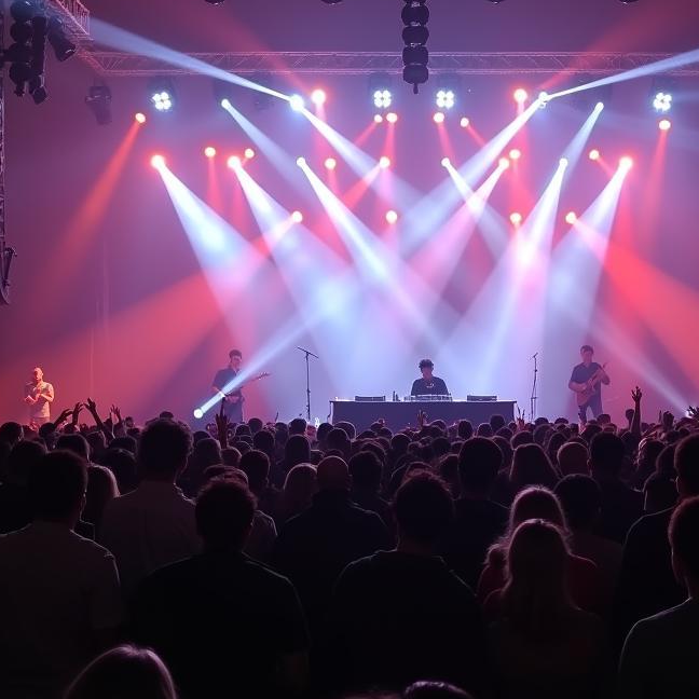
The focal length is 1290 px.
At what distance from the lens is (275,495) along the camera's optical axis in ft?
25.3

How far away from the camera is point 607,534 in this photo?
20.2 feet

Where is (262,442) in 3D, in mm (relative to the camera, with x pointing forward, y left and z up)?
(10081, 674, -727)

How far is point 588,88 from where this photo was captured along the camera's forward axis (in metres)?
22.0

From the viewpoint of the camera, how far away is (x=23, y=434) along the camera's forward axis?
960 centimetres

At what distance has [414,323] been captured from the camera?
23858 millimetres

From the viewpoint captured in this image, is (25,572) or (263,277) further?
(263,277)

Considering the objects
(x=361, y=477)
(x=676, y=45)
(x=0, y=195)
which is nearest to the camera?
(x=361, y=477)

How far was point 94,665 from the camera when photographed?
2188 mm

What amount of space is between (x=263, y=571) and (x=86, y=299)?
67.8ft

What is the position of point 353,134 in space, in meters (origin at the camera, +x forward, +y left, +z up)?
(23.39, -0.07, 3.91)

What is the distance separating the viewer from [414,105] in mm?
23190

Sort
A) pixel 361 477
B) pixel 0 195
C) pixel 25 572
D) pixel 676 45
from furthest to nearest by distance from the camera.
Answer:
pixel 676 45
pixel 0 195
pixel 361 477
pixel 25 572

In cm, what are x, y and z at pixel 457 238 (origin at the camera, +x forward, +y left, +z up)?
(2386, -202, 206)

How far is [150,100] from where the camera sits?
22437 mm

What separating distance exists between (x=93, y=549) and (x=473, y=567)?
5.90 ft

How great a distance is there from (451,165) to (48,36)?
846 cm

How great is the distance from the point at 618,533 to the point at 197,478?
2.81 m

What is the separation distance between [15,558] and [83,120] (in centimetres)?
2040

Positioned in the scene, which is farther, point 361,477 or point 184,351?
point 184,351

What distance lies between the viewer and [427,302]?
78.3ft

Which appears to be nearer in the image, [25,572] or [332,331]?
[25,572]

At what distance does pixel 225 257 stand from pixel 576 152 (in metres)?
6.73
